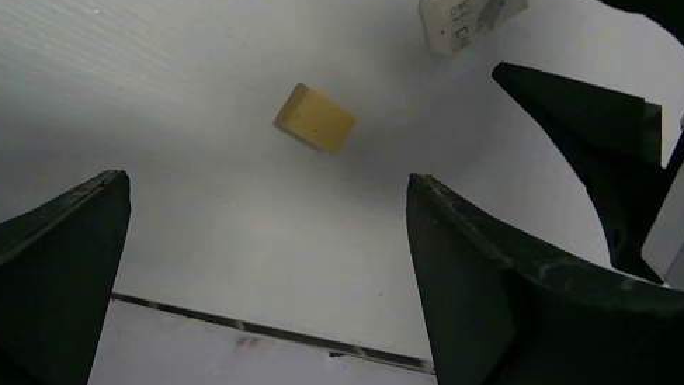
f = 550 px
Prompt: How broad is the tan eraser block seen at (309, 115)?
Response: ~2.3 cm

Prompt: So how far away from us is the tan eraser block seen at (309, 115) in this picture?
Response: ~25.8 cm

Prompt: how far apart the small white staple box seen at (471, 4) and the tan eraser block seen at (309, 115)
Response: ~10.0 cm

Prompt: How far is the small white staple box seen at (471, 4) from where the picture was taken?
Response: ~27.4 cm

